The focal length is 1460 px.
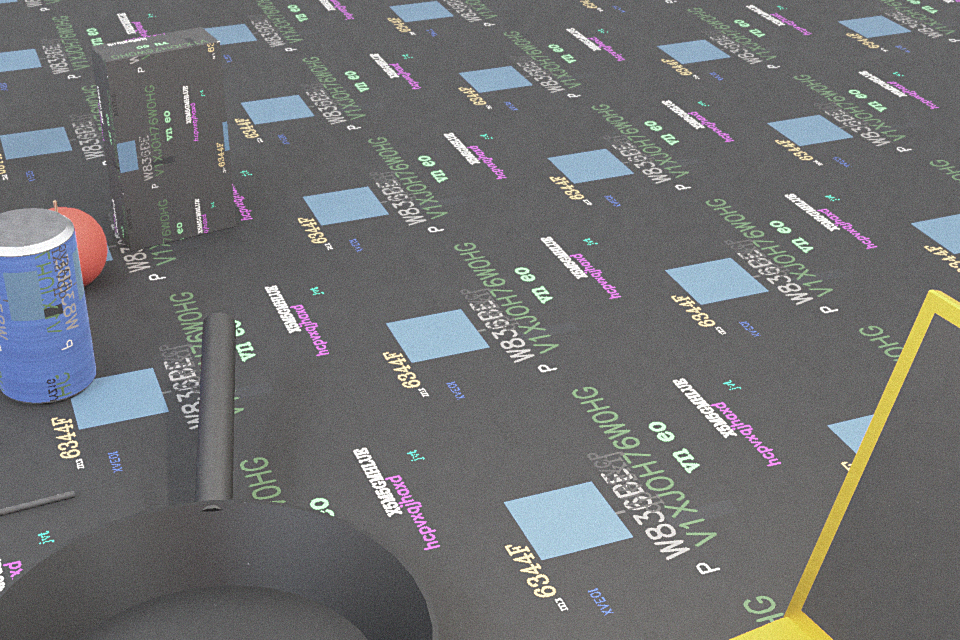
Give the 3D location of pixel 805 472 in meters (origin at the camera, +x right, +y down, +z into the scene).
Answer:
(0.210, 0.098, 0.943)

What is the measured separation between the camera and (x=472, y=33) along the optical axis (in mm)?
1665

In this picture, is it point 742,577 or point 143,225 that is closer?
point 742,577

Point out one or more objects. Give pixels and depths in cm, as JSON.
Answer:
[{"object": "box", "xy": [165, 136], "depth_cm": 117.1}]

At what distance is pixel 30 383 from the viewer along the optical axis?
3.256 feet

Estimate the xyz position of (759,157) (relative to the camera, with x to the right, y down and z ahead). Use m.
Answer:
(0.262, -0.152, 1.370)

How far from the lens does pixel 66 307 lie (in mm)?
979

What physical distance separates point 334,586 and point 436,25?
3.264 feet

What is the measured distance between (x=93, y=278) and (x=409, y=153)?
1.171 ft

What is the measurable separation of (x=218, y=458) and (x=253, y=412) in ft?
0.439

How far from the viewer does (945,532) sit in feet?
2.374

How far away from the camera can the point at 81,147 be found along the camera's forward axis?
1384mm

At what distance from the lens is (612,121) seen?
4.738ft

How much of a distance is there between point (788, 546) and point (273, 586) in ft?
1.005

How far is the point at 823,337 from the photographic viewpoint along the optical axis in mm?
1088

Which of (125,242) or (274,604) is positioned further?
(125,242)

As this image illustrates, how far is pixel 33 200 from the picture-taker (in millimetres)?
1285

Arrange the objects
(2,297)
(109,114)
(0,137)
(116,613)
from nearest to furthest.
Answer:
(116,613), (2,297), (109,114), (0,137)
